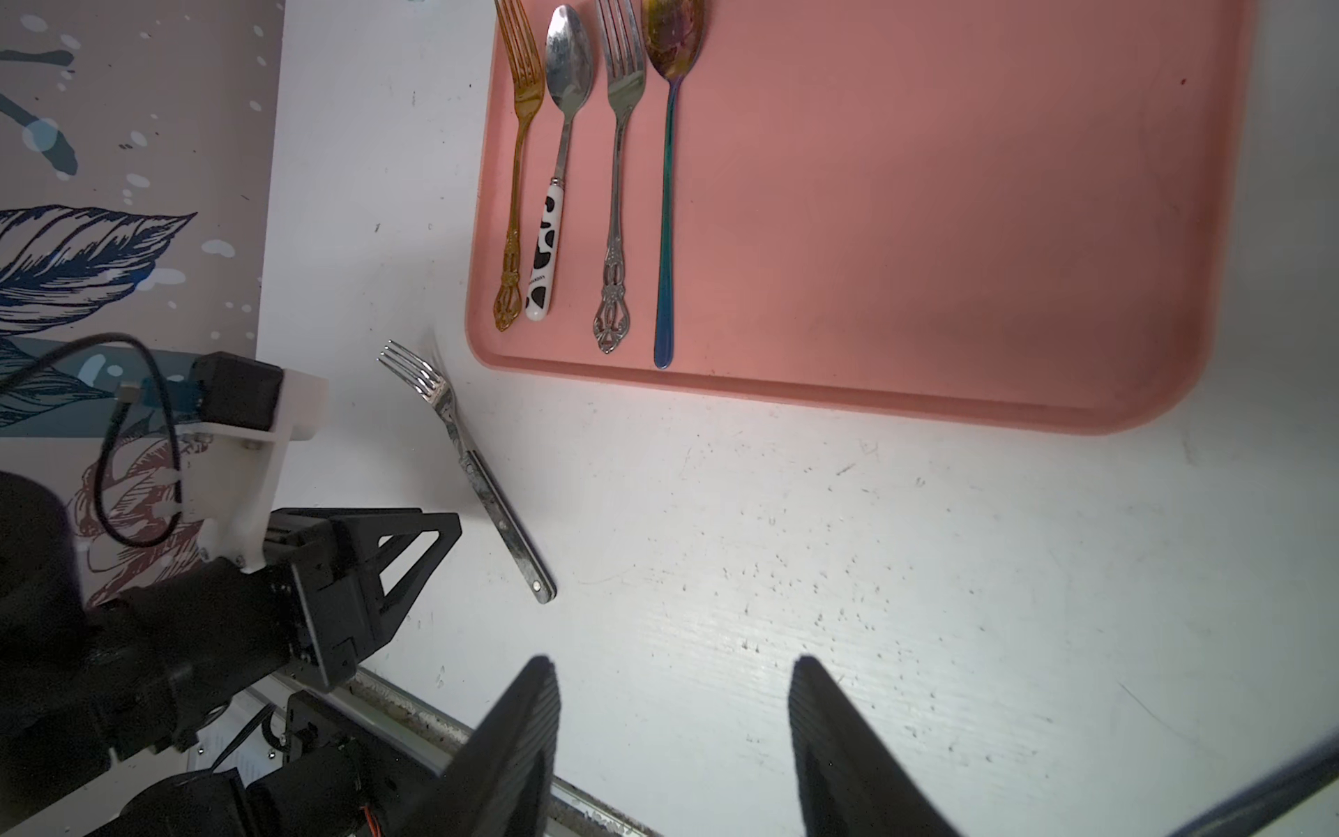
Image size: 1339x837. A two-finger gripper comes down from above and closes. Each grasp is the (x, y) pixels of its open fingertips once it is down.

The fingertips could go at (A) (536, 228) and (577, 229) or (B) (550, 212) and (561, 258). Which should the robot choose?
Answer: A

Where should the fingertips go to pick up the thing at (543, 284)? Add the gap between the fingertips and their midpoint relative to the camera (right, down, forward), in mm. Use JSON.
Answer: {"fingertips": [[523, 265], [581, 267]], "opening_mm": 50, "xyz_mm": [-79, -91, 312]}

